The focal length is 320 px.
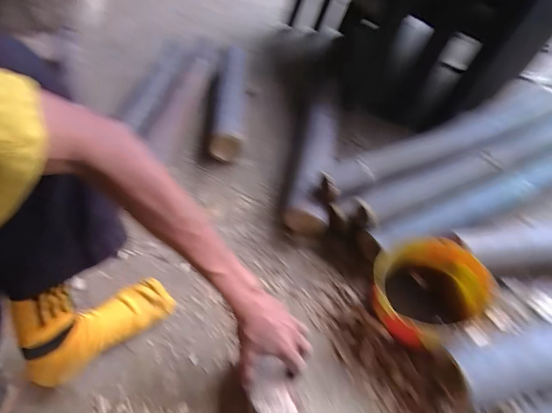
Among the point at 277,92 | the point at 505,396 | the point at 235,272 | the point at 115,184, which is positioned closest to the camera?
the point at 115,184

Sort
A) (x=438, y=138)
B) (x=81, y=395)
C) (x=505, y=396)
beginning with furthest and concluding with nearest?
(x=438, y=138) → (x=81, y=395) → (x=505, y=396)

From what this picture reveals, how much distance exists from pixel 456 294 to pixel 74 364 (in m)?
0.58

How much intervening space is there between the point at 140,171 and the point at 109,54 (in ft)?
3.95

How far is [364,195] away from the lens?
0.58m

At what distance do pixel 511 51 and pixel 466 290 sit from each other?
22.23 inches

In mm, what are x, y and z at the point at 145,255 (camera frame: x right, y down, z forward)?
(-254, 96, 622)

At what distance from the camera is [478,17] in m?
0.68

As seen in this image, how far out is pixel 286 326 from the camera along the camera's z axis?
1.318 feet

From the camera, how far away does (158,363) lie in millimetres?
495

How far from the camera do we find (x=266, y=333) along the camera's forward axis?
38.2cm

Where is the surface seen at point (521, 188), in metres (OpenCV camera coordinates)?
(0.448, -0.033, 0.581)

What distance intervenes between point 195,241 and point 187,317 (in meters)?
0.27

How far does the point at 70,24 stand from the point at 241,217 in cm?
119.7

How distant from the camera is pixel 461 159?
590mm

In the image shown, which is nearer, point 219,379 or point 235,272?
point 235,272

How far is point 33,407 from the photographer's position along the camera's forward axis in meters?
0.46

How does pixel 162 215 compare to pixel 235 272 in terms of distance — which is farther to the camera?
pixel 235 272

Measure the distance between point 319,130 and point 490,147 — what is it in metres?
0.33

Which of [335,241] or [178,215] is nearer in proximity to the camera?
[178,215]

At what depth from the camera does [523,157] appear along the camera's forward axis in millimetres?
599

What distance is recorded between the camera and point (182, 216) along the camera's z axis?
0.33 m

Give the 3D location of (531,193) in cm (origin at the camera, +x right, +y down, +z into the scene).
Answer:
(46.9, -2.4, 58.4)
